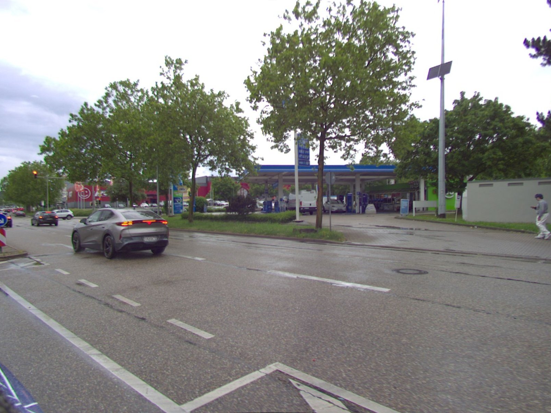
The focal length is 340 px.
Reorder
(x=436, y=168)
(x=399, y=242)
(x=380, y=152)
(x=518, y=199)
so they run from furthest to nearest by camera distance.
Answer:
(x=436, y=168)
(x=518, y=199)
(x=380, y=152)
(x=399, y=242)

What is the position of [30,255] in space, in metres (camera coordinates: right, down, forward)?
(-8.72, 1.69, 12.20)

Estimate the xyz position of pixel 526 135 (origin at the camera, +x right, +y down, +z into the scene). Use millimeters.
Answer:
(20781, -5759, 28534)

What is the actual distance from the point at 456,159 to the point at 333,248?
60.5ft

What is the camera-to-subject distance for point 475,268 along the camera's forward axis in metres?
8.45

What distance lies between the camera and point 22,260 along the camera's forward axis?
1132cm

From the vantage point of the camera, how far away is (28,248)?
14642 mm

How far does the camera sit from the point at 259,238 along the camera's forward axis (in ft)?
61.1

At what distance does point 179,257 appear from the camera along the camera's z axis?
36.4 feet

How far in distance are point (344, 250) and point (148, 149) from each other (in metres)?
21.4

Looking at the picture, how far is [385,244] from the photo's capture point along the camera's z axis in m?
14.4

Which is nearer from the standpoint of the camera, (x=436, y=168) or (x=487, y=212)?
(x=487, y=212)

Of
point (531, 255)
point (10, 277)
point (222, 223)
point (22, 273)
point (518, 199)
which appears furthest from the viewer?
point (222, 223)

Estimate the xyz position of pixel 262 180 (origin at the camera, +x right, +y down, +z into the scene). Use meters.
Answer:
(-1.72, -3.44, 46.17)

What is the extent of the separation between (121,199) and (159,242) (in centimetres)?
6488

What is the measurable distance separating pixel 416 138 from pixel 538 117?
5.93 m

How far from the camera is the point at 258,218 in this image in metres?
27.7

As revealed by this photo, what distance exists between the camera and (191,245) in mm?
15274

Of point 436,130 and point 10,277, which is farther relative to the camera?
point 436,130

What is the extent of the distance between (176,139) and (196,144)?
14.9 ft

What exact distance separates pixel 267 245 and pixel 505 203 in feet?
54.2

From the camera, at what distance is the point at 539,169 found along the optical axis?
27294 mm

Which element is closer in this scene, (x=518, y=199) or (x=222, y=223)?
(x=518, y=199)
